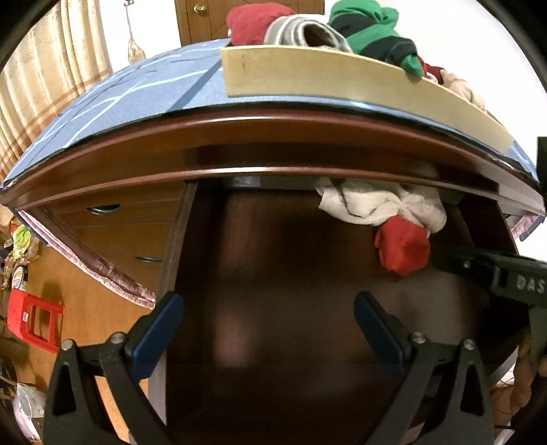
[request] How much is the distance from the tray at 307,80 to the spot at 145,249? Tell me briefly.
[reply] About 36.2 centimeters.
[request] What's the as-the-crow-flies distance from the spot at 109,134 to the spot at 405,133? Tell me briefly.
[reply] Looks like 18.6 centimeters.
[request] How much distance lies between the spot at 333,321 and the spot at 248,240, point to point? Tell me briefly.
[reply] Just about 11.9 centimeters.
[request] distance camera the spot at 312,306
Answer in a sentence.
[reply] That's 18.5 centimeters.
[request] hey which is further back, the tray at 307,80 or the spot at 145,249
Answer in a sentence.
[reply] The spot at 145,249 is the farther one.
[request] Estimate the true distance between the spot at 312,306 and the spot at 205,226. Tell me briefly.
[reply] 12.4 centimeters
